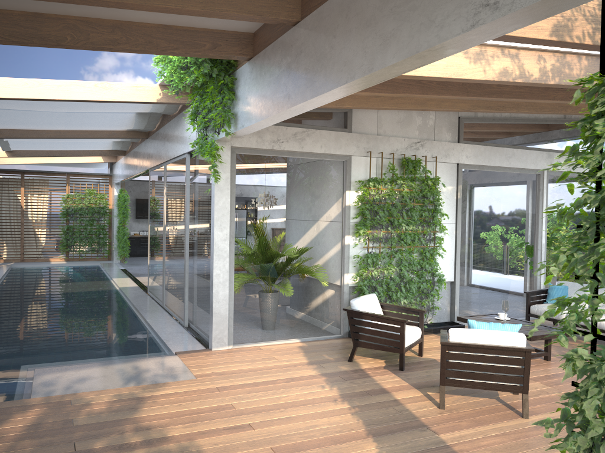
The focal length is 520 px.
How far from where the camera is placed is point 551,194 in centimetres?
942

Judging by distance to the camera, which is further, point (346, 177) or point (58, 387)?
point (346, 177)

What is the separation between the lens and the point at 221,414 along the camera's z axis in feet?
15.2

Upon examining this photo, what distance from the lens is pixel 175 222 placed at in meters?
8.91

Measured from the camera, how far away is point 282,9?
4.34 metres

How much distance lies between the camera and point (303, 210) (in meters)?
7.33

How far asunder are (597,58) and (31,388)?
296 inches

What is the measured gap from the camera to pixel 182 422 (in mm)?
4438

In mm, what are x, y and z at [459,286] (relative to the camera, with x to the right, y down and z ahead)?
(2550, 984, 8517)

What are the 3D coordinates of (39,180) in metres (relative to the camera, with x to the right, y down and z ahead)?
(-9.04, -1.59, 18.00)

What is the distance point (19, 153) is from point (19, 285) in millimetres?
3869

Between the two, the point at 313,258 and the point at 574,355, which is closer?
the point at 574,355

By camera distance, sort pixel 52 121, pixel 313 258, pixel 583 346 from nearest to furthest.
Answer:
pixel 583 346, pixel 313 258, pixel 52 121

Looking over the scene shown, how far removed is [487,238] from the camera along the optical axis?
28.9 ft

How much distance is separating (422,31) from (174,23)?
303cm

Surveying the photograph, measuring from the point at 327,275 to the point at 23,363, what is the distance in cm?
404

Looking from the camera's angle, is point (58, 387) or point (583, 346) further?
point (58, 387)

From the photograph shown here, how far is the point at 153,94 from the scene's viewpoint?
7.61 m

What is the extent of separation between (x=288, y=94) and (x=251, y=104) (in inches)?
37.5

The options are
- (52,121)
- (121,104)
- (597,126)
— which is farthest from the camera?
(52,121)

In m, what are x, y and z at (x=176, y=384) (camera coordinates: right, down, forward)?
(-1.30, 1.64, 5.40)

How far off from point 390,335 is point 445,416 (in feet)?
4.94

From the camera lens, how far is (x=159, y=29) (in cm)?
507
